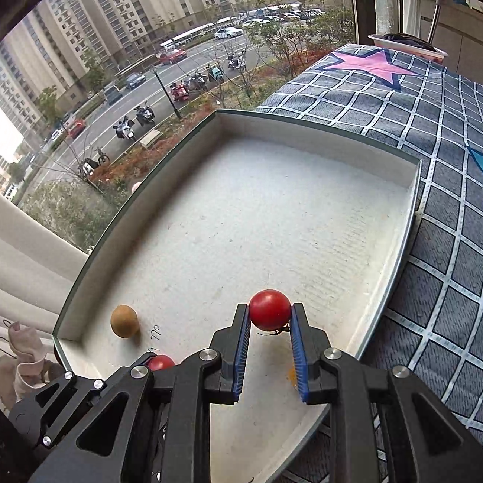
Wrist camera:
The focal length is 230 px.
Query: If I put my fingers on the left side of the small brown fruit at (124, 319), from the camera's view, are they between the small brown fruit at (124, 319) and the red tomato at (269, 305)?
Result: no
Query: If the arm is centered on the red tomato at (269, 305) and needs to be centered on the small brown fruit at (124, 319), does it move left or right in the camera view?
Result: left
